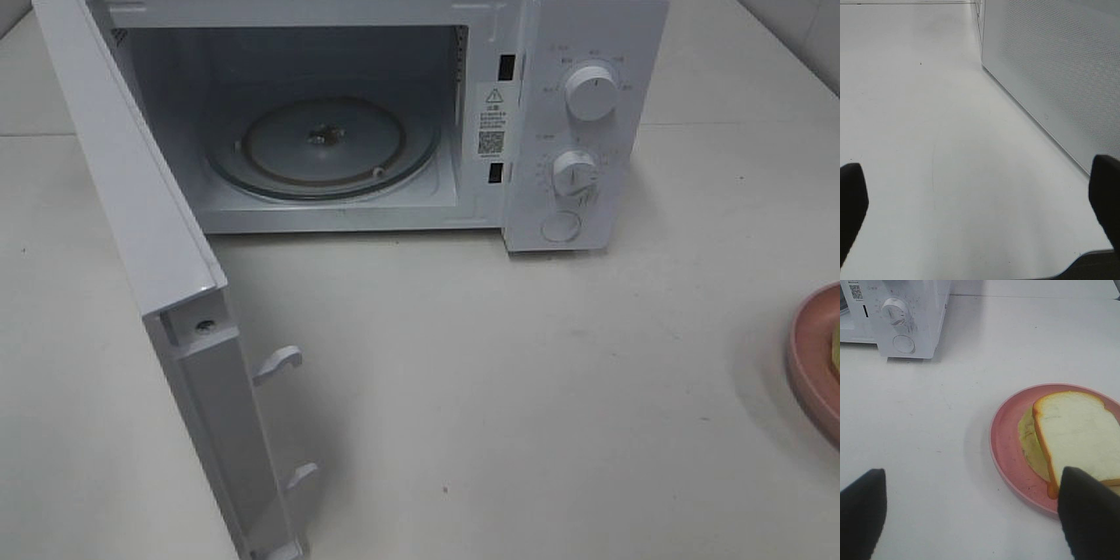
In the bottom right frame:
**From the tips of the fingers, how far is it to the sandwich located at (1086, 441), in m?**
About 0.280 meters

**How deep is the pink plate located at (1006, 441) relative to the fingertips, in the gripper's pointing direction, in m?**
About 0.273 meters

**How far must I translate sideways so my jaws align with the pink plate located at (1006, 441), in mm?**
53 millimeters to the right

